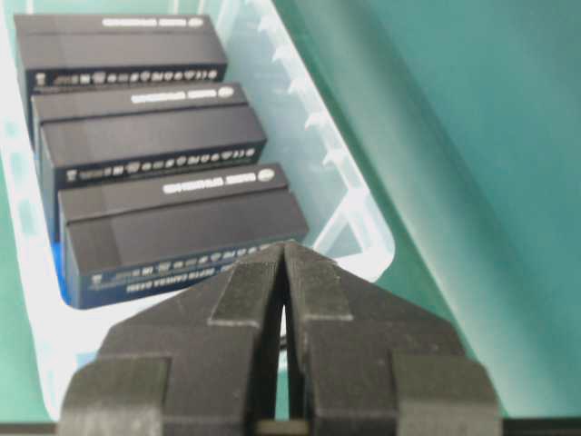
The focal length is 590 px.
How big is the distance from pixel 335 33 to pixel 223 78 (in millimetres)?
238

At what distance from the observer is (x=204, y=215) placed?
1.182 ft

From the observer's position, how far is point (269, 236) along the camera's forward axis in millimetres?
367

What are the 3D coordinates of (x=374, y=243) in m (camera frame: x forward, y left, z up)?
(0.333, -0.049, -0.010)

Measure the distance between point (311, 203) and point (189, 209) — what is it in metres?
0.081

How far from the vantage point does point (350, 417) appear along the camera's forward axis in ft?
0.228

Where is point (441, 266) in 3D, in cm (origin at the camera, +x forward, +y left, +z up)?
(53.3, -14.0, -3.6)

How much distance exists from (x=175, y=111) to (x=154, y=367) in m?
0.345

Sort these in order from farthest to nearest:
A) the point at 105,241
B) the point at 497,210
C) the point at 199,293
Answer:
the point at 497,210 → the point at 105,241 → the point at 199,293

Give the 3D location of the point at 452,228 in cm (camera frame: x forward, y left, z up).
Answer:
(53.8, -15.1, -0.2)

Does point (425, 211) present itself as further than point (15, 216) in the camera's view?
Yes

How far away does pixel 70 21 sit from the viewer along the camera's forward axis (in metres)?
0.415

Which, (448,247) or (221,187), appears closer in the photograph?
(221,187)

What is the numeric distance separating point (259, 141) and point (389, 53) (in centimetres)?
24.9

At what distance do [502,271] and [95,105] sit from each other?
0.352m

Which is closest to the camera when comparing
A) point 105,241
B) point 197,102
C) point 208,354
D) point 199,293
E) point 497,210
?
point 208,354

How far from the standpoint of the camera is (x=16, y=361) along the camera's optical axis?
0.388 meters

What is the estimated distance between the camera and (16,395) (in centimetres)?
37.7

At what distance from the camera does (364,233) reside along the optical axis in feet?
1.118

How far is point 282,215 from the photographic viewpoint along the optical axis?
379 mm

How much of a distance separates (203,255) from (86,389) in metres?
0.282

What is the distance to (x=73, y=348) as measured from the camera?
26.1 cm
